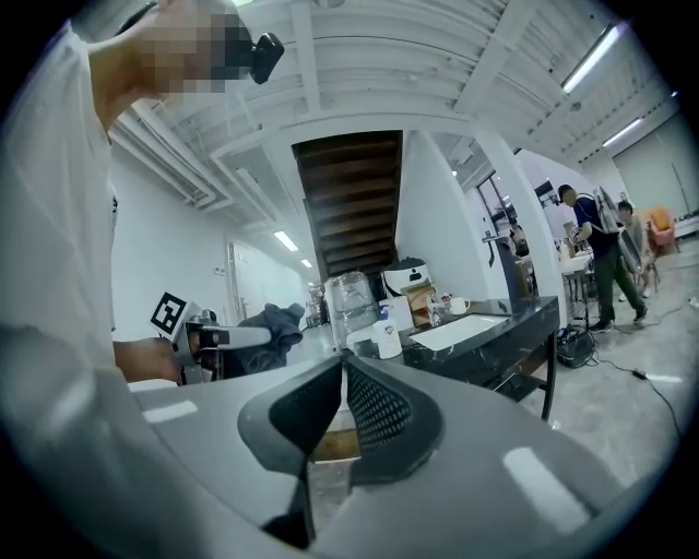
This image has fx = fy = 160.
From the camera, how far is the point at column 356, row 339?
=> 1449 mm
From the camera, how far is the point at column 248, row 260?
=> 2552 mm
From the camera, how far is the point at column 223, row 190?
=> 1445 mm
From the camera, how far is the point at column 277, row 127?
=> 1056 mm
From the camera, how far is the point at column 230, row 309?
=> 1866 mm
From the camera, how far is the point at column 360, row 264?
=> 2916 mm
